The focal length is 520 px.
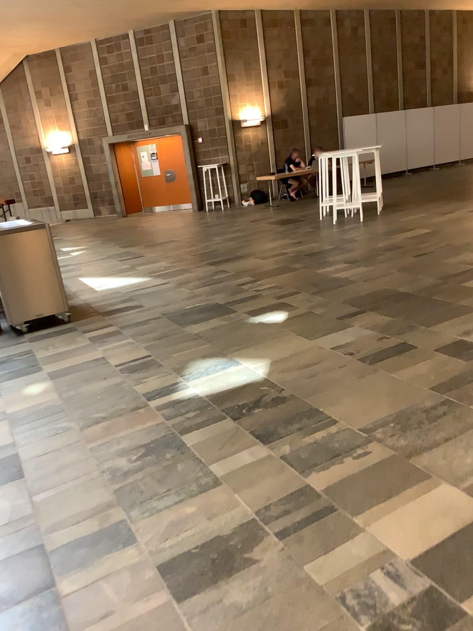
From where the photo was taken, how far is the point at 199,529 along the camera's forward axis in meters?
2.13

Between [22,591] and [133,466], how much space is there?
0.79 meters

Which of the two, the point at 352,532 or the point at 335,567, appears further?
the point at 352,532

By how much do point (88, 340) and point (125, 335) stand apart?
331 mm

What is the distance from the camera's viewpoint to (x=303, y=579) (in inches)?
72.1

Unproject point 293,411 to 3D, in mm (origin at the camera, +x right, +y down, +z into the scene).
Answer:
(328, 585, 2975)

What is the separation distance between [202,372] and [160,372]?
32 cm

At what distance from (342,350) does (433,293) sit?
1379 mm

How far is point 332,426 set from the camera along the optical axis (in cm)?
277

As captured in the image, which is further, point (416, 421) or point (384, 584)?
point (416, 421)

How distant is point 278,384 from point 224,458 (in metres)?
0.86

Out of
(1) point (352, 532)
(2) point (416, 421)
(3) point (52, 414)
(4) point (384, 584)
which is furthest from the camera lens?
(3) point (52, 414)

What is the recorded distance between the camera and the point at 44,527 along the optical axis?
2260 millimetres

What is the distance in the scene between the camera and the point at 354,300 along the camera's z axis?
15.6 ft

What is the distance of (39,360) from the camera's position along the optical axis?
14.2 feet

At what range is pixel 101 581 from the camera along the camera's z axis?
75.9 inches

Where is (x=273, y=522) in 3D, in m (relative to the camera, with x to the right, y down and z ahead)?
(0.15, 0.86, 2.12)

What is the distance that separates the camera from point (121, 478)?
2.54 metres

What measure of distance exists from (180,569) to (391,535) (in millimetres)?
805

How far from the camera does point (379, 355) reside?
3.59m

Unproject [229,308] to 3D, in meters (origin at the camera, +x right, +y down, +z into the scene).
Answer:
(-0.06, 0.00, 4.99)

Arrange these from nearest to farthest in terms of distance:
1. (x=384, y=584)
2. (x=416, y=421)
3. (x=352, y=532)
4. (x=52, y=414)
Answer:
(x=384, y=584) → (x=352, y=532) → (x=416, y=421) → (x=52, y=414)
